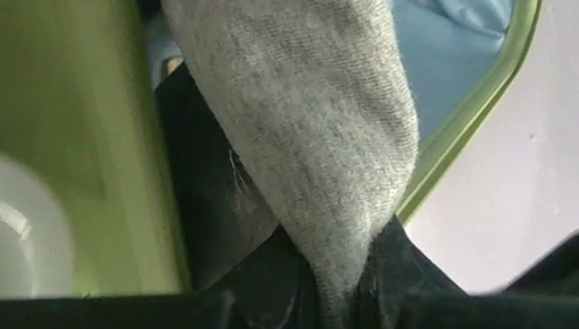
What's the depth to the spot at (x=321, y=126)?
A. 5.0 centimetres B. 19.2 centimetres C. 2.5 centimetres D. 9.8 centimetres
D
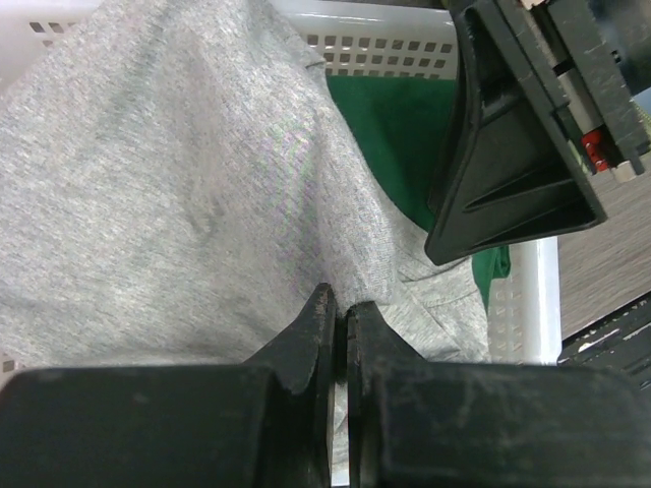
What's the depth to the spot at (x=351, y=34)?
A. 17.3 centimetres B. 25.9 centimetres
B
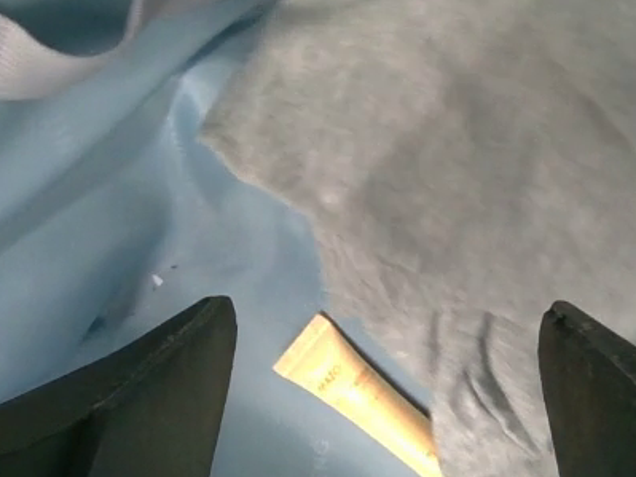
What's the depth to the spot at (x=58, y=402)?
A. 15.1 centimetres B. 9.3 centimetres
B
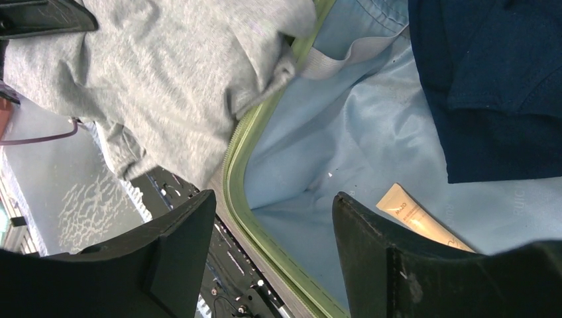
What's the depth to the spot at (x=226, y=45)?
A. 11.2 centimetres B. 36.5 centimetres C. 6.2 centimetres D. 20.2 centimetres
D
